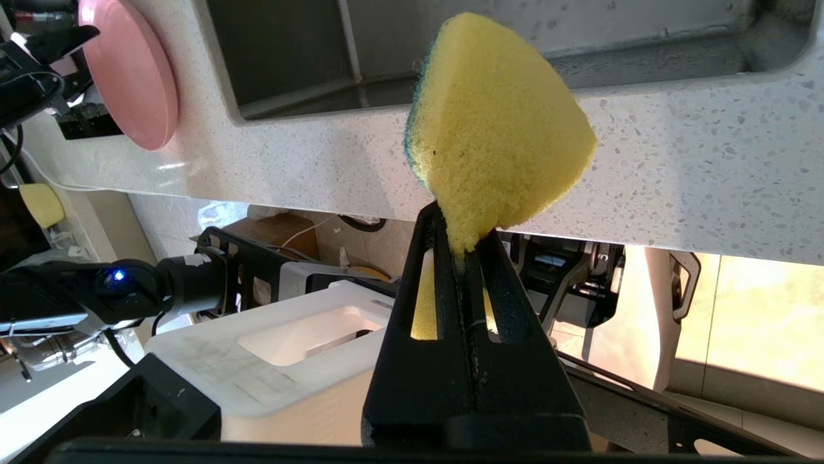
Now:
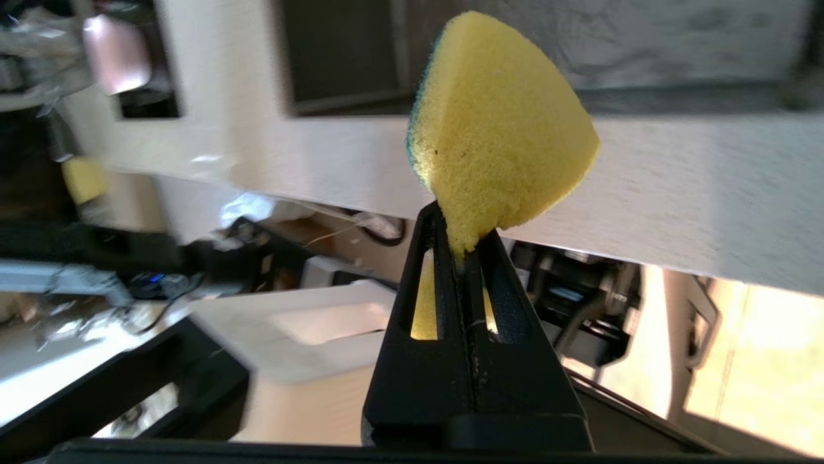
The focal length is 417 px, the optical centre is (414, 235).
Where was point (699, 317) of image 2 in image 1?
[681, 268]
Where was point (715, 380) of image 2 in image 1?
[701, 326]
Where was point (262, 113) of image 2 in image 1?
[210, 120]
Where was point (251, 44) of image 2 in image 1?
[186, 49]
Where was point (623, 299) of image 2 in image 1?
[605, 257]
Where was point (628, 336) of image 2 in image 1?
[615, 295]
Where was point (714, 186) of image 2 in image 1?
[673, 157]
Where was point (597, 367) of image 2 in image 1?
[588, 328]
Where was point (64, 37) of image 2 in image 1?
out of view
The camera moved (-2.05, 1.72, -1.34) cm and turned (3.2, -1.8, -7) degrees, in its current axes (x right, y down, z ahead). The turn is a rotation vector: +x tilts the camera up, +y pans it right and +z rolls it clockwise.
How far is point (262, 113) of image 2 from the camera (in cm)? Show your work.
In image 1: (210, 120)
Lens distortion: small
Without the rotation = (210, 120) rotated by (-3.2, 1.8, 7) degrees = (242, 124)
Shift in x = 242 - 262 = -20 px
Pixels from centre = 242 - 414 = -172 px
Depth = (focal length * move right - pixels from centre * move ahead) / shift = (417 * (-2.05) - (-172) * (-1.34)) / (-20) = (-854.85 - 230.48) / (-20) = -1085.33 / (-20) = 54.3 cm
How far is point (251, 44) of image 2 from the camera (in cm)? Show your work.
In image 1: (186, 49)
Lens distortion: small
Without the rotation = (186, 49) rotated by (-3.2, 1.8, 7) degrees = (230, 55)
Shift in x = 230 - 251 = -21 px
Pixels from centre = 230 - 414 = -184 px
Depth = (focal length * move right - pixels from centre * move ahead) / shift = (417 * (-2.05) - (-184) * (-1.34)) / (-21) = (-854.85 - 246.56) / (-21) = -1101.41 / (-21) = 52.4 cm
